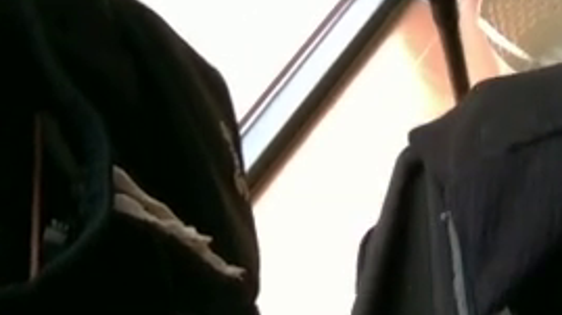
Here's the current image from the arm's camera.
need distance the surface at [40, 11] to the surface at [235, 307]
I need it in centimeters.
26.0 cm
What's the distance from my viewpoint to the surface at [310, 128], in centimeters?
157.0 cm
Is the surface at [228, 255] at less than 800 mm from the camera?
yep
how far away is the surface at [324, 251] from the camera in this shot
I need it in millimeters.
1429 mm
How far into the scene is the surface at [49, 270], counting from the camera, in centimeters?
34.2 cm
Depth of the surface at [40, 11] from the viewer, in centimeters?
41.0 cm
